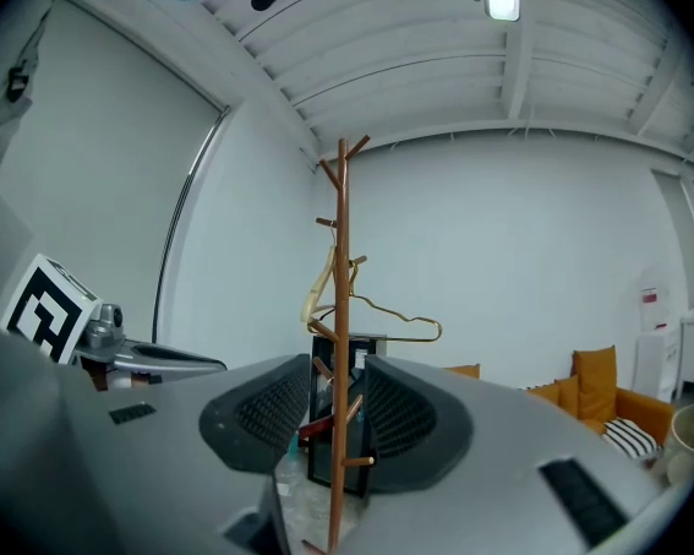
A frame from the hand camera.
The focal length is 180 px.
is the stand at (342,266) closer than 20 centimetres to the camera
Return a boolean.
false
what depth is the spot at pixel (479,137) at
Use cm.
Depth: 125.1 centimetres.
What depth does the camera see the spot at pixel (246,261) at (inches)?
I'd say 40.1 inches.
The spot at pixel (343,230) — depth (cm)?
The depth is 45.3 centimetres.
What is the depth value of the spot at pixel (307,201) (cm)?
Approximately 167.4 centimetres.
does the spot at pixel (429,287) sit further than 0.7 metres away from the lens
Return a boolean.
true
